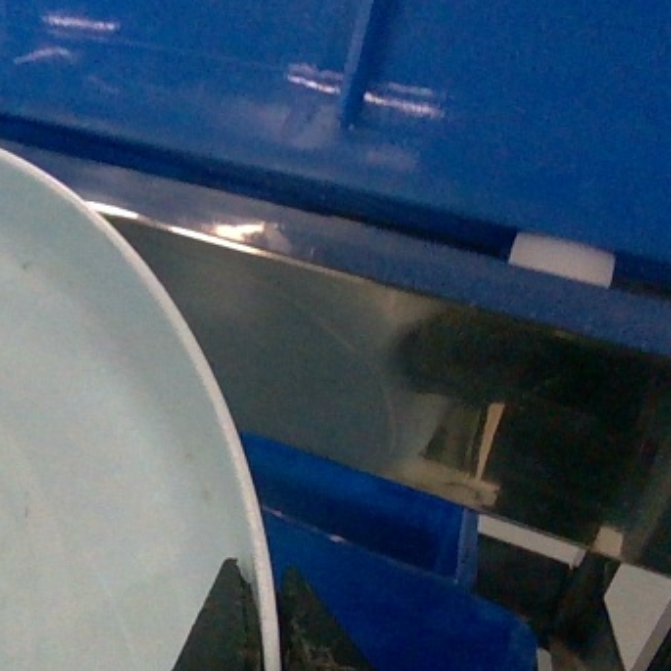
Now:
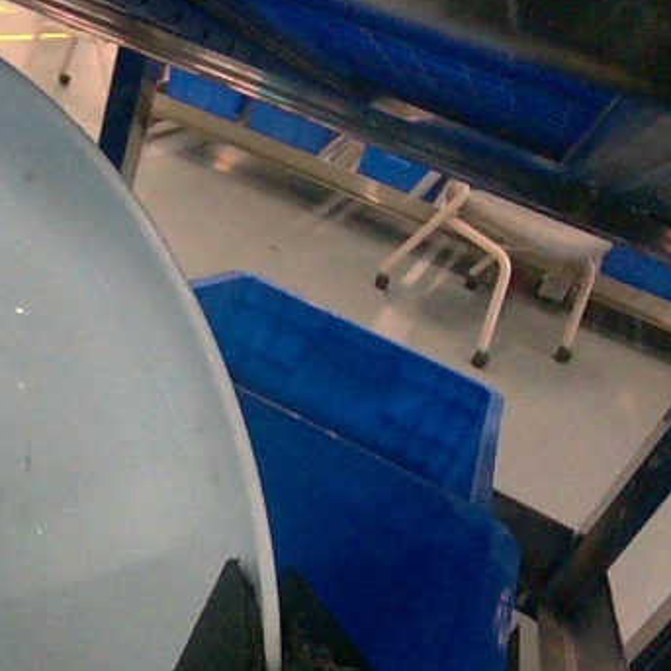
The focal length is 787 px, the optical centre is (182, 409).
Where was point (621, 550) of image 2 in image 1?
[611, 578]
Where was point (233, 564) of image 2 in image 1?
on the gripper
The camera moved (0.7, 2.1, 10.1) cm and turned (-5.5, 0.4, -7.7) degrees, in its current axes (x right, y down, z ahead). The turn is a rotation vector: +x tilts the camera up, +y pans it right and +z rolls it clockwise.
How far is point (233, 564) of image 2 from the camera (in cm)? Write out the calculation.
In image 1: it moves with the camera, so can't triangulate
Estimated depth ≈ 9.0 cm
